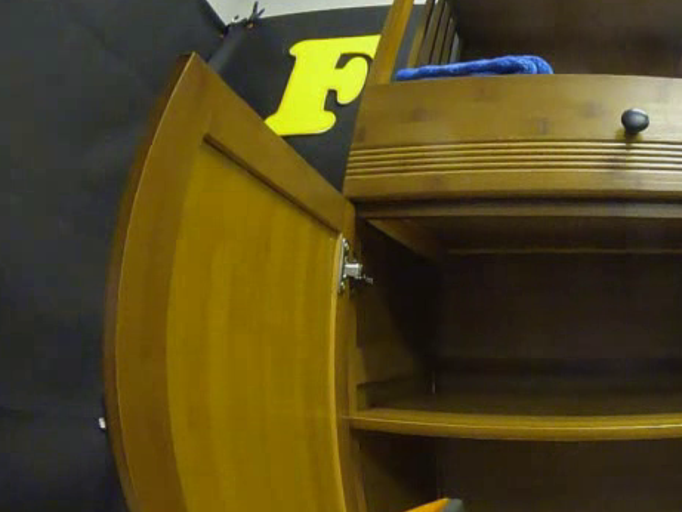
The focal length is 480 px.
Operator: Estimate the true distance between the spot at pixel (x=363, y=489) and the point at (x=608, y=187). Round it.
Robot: About 42 cm
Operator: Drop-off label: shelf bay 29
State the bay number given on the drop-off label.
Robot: Bay 29
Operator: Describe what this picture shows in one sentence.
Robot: A wooden cabinet stands with its door open, showing a shelf inside, with a drawer above, a blue cloth-like item on top and a yellow letter F on the black backdrop behind.
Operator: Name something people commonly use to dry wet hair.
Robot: A towel or a hair dryer
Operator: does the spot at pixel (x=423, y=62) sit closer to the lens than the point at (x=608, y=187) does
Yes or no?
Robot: No
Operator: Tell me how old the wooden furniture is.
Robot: I can't tell its age from the photo.
